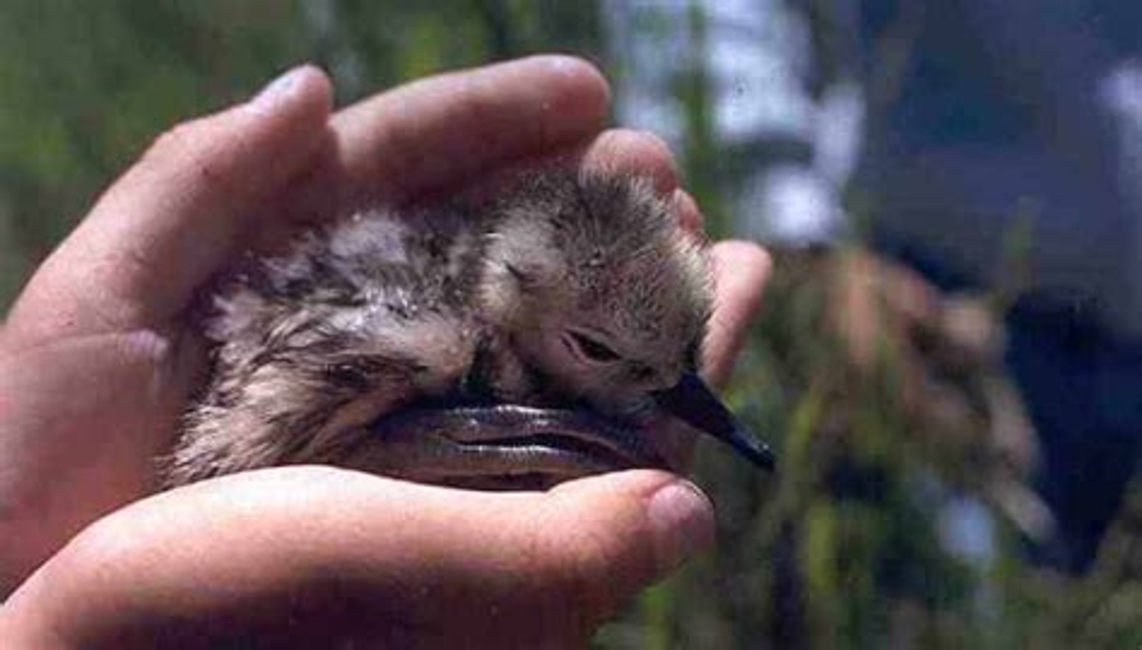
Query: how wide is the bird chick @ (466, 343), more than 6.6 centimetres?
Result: nope
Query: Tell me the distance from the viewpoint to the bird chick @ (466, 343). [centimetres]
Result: about 42.0 centimetres
